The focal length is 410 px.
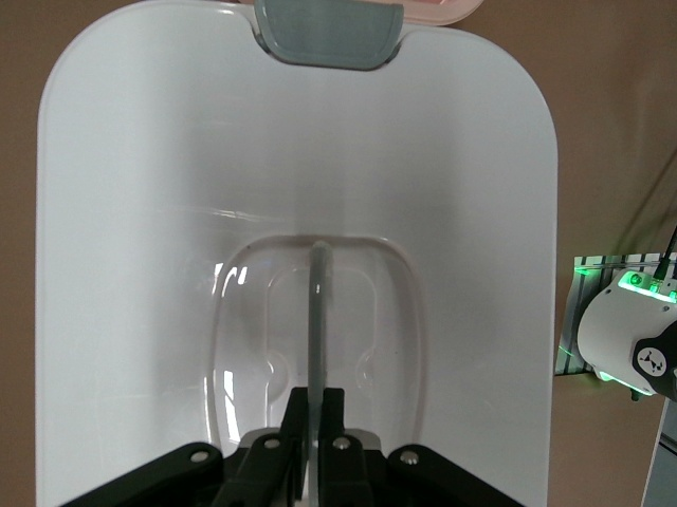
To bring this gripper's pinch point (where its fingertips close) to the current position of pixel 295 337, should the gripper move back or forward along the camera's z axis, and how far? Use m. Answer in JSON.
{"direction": "forward", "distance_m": 0.035}

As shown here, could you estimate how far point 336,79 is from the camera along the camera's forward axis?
0.182 m

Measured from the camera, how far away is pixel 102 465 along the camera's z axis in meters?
0.169

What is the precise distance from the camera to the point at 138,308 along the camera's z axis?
0.591ft

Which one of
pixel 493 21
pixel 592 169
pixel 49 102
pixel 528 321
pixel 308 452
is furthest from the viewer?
pixel 592 169

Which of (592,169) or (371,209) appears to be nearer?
(371,209)

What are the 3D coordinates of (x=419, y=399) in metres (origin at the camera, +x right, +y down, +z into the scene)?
(0.039, 0.072, 0.206)

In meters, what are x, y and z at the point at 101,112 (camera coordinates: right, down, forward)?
(-0.099, -0.060, 0.167)

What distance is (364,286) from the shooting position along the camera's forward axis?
20.5 centimetres

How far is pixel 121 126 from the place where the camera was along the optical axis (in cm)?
17.1

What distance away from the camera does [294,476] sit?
0.395ft

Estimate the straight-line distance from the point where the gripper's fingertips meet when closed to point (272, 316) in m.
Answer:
0.053

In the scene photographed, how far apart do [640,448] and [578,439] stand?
0.154 metres

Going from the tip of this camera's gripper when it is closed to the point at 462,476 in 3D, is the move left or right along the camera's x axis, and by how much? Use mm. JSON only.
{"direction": "right", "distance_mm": 40}

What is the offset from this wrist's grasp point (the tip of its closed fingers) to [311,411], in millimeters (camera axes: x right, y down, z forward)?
(-1, -7, -16)

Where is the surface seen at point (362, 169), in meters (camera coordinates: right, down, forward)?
(0.010, -0.042, 0.194)

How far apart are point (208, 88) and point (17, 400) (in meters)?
0.435

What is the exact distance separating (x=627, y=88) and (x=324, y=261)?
590 millimetres

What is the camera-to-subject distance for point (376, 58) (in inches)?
7.02

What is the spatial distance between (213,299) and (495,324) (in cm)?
13.7

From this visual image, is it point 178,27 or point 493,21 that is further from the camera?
point 493,21

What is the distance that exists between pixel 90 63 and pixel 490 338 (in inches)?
8.41

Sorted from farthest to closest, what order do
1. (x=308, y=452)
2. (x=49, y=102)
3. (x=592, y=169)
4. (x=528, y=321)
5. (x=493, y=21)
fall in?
(x=592, y=169), (x=493, y=21), (x=528, y=321), (x=49, y=102), (x=308, y=452)

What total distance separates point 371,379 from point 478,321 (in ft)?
0.199

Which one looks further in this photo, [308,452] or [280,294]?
[280,294]

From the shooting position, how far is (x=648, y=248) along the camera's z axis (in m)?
0.637

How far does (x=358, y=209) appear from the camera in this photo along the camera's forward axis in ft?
0.652
